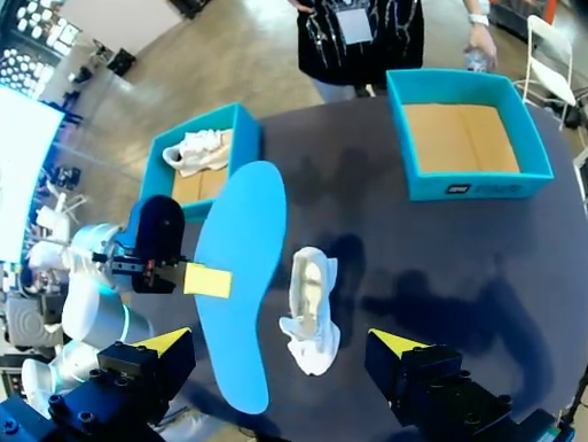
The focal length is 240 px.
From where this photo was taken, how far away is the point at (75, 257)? Roughly 10.4 in.
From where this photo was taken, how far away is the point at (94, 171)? Roughly 113.8 in.
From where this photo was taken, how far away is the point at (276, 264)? Roughly 7.3 in.
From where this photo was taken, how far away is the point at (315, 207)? Roughly 24.0 in.
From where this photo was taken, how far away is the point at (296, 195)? Roughly 25.0 in.
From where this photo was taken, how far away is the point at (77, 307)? Roughly 9.2 in.
